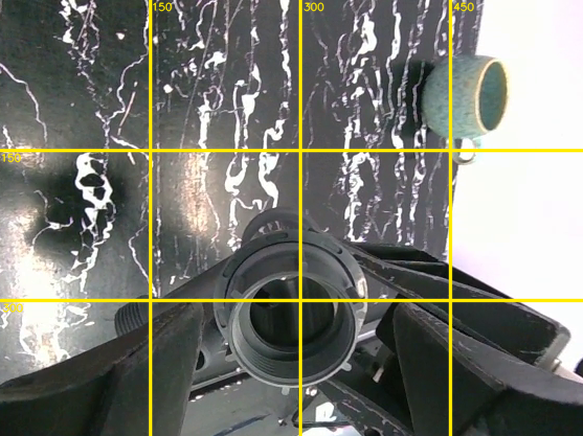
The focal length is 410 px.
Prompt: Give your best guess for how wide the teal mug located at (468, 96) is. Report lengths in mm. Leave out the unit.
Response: 118

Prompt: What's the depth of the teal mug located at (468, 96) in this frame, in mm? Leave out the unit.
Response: 506

